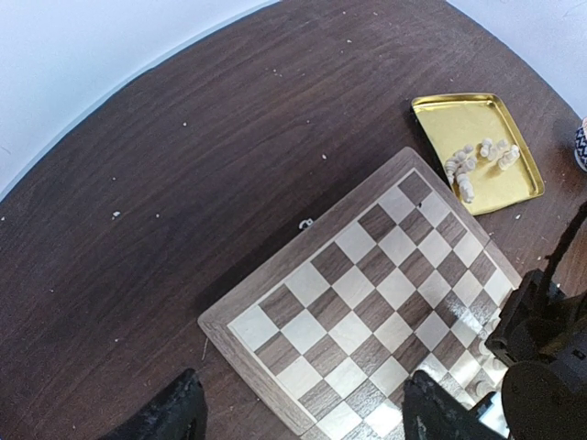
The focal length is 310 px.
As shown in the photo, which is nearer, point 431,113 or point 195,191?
point 195,191

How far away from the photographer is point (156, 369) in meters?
0.268

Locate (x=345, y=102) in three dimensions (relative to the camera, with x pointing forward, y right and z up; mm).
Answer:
(378, 56, 166)

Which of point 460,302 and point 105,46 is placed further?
point 105,46

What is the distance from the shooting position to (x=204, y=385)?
10.57 inches

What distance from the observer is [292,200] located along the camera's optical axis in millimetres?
332

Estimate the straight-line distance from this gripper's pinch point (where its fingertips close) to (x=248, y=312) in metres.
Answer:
0.180

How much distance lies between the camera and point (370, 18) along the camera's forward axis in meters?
0.444

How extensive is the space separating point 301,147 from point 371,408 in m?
0.288

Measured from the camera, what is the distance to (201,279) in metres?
0.300

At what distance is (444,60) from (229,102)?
13.95 inches

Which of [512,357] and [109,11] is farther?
[109,11]

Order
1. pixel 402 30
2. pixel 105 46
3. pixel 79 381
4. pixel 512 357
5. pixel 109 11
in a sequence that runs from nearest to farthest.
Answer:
pixel 512 357
pixel 79 381
pixel 109 11
pixel 105 46
pixel 402 30

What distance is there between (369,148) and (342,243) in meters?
0.138

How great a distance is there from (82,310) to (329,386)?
27.7 cm

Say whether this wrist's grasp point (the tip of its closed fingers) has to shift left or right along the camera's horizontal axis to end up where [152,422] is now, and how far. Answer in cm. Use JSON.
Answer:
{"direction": "left", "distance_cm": 3.8}

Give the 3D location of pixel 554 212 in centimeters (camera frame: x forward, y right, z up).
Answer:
(35.5, 37.6, 2.5)

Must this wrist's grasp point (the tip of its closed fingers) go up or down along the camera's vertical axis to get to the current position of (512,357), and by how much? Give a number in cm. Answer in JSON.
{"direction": "down", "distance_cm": 4.0}

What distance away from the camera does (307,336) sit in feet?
0.864

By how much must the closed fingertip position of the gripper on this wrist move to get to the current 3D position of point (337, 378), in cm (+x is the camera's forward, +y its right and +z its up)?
(16.2, 3.1, -8.1)

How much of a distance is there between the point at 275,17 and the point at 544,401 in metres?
0.559

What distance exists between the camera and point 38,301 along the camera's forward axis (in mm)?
275

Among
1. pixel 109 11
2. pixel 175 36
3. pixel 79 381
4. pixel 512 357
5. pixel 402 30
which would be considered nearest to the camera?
pixel 512 357

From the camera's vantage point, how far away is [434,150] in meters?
0.351

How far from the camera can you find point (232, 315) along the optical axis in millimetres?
263

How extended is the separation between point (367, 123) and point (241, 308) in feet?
0.876

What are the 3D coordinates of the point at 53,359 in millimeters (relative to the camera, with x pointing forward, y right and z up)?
(257, -289, -152)
